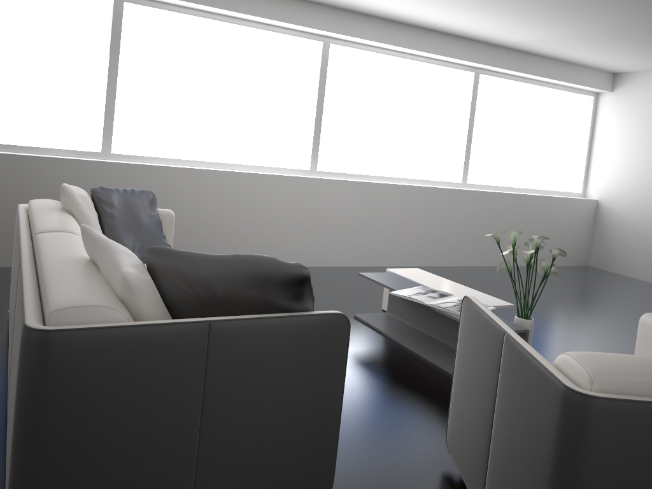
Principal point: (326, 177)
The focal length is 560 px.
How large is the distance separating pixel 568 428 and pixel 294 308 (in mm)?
785

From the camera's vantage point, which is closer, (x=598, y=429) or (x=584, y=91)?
(x=598, y=429)

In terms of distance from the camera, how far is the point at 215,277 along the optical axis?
5.58 feet

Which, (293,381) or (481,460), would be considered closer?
(293,381)

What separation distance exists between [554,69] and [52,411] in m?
6.60

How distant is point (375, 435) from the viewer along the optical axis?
232 centimetres

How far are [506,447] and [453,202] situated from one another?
470cm

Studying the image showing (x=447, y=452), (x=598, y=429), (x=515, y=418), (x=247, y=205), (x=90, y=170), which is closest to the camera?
(x=598, y=429)

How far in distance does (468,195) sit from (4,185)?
178 inches

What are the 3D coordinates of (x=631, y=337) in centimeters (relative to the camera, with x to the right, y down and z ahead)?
(228, 120, 419)

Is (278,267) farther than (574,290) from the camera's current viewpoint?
No

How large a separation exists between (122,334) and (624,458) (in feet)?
4.05

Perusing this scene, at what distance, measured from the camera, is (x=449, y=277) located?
5.63 m

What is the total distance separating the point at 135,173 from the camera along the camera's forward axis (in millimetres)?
4660

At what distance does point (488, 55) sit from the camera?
6225 mm

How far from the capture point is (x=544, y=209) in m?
6.84

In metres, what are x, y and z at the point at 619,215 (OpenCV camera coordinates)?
(3.65, 0.48, 6.97)

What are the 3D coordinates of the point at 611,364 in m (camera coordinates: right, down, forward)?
(0.71, 0.46, 1.39)

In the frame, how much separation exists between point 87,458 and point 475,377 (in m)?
1.23

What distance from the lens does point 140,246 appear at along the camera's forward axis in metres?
3.26

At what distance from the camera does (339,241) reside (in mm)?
5595

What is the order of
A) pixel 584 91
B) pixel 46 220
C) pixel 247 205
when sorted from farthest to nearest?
pixel 584 91 → pixel 247 205 → pixel 46 220

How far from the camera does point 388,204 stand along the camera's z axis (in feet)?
19.1
